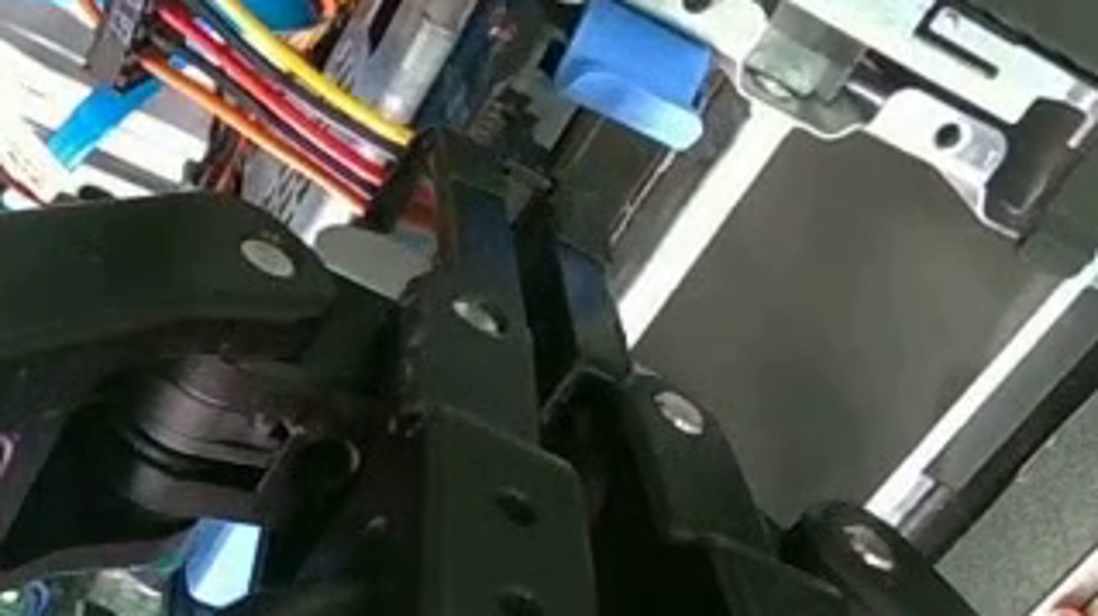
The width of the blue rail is 1.2 cm.
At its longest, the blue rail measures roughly 1.7 cm.
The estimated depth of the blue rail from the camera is 15.2 cm.
